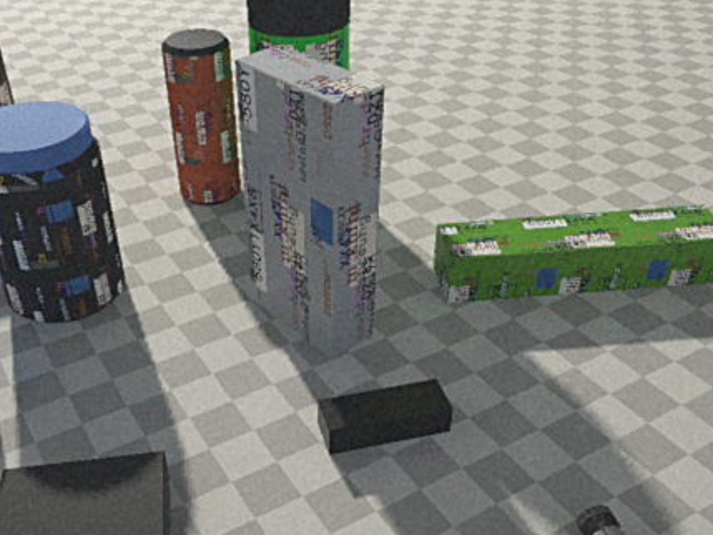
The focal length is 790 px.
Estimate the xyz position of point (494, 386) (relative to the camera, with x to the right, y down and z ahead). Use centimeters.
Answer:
(8.5, 7.4, 49.6)

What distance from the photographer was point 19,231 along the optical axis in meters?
0.49

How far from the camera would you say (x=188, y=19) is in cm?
106.7

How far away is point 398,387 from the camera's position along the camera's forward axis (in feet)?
1.52

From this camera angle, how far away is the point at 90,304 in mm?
533

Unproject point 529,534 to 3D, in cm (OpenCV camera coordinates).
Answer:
(8.8, 13.7, 40.6)

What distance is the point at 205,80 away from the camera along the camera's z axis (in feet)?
1.99

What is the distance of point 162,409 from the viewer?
0.47 metres

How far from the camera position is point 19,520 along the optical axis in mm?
372

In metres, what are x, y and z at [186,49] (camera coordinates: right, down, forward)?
(-0.127, -0.162, 0.594)

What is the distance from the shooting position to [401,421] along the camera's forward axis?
44.6 centimetres

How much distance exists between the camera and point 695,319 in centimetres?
55.6
